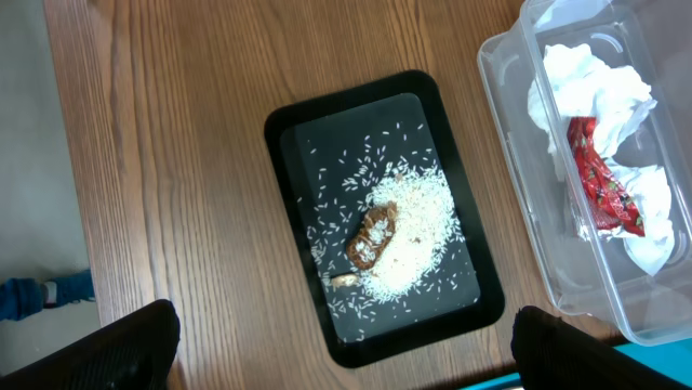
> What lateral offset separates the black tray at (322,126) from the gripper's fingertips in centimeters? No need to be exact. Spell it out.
three centimetres to the left
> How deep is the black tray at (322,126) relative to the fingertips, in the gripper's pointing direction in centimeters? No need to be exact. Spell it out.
thirty-two centimetres
